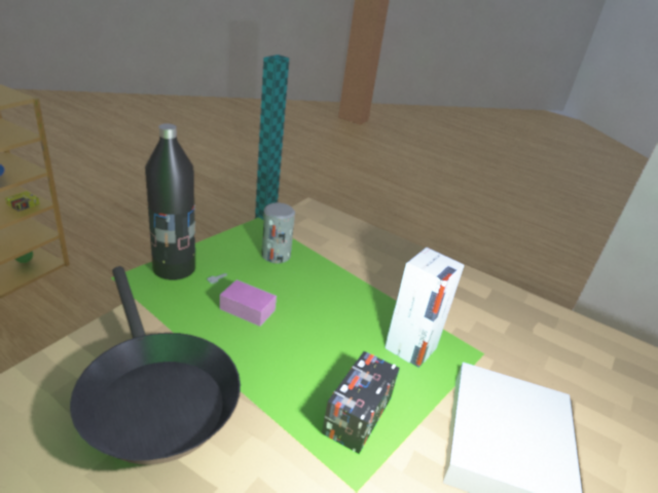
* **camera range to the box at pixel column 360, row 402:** 74.9 cm.
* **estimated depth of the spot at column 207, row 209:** 252.2 cm.
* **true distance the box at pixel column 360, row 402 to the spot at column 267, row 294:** 32.1 cm.
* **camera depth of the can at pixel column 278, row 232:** 109.1 cm.
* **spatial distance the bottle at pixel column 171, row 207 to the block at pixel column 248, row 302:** 22.7 cm.
